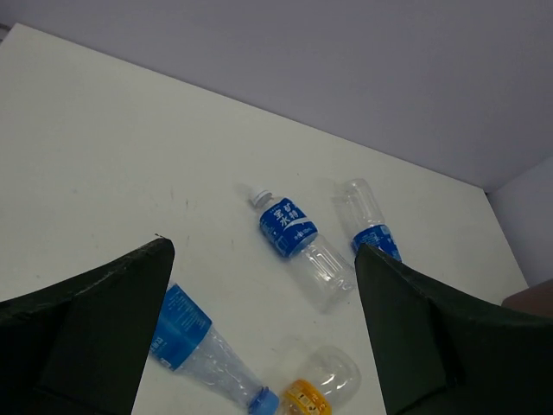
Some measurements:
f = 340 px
Input: In this wrist-camera image, is the label closer to the camera than the blue-labelled bottle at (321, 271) or farther from it?
A) farther
B) closer
Output: B
Input: When the label is moved to the blue-labelled bottle, does it go right or left in the photo?
A) left
B) right
Output: B
